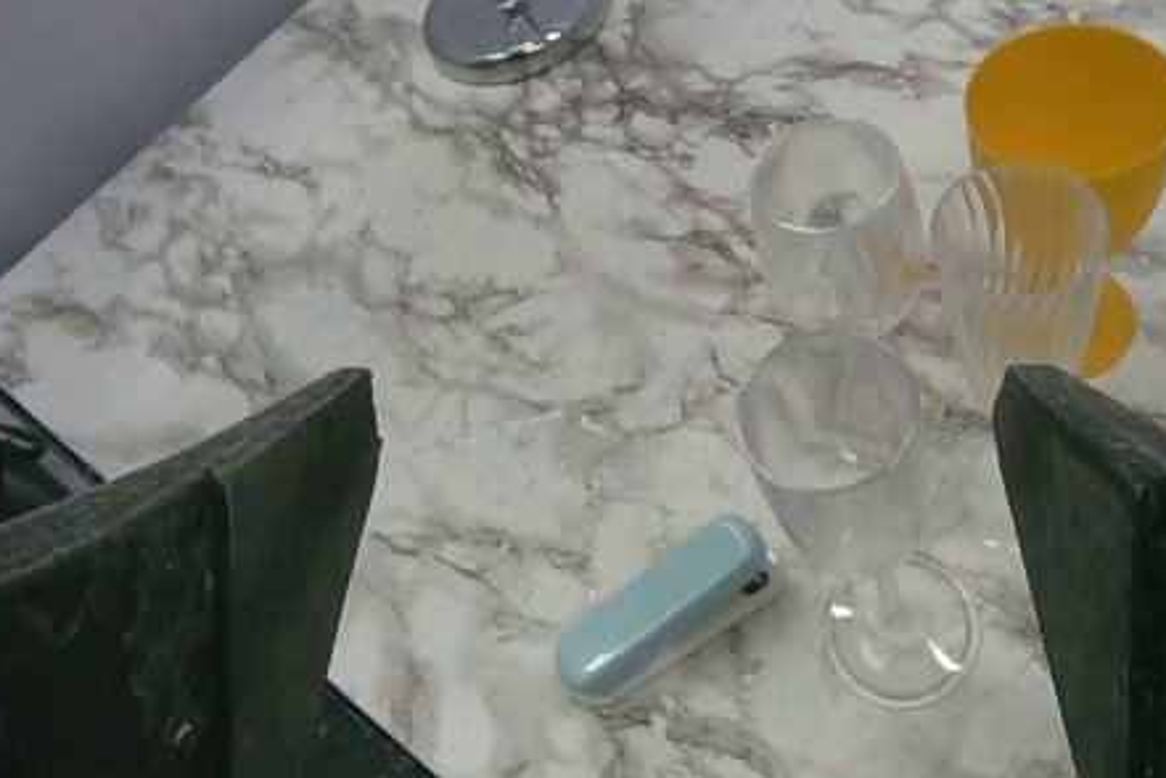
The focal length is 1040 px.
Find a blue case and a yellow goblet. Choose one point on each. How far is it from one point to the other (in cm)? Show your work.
Blue case: pixel (720, 575), depth ≈ 44.4 cm
Yellow goblet: pixel (1080, 99), depth ≈ 43.6 cm
Offset in the image plane ≈ 25.2 cm
Depth offset = 44.4 − 43.6 = 0.8 cm
Straight-line distance = √(offset in the image plane² + depth offset²) = √(25.2² + 0.8²) = 25.2 cm
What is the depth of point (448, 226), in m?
0.675
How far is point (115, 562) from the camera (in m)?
0.085
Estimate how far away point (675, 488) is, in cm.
52.8
